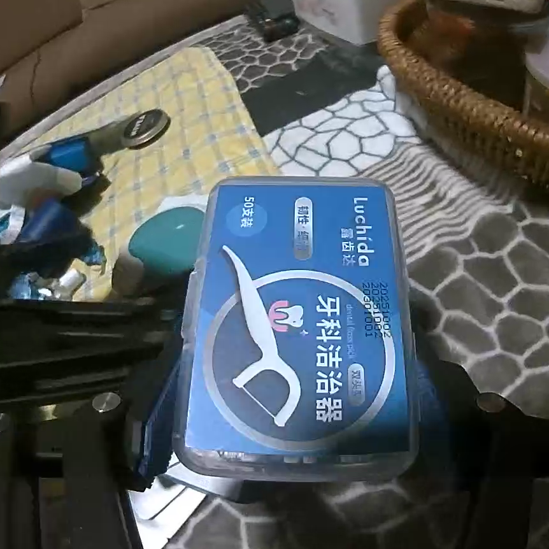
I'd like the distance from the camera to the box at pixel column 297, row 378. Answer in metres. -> Maybe 0.092m.
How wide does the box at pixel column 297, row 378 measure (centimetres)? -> roughly 6.1cm
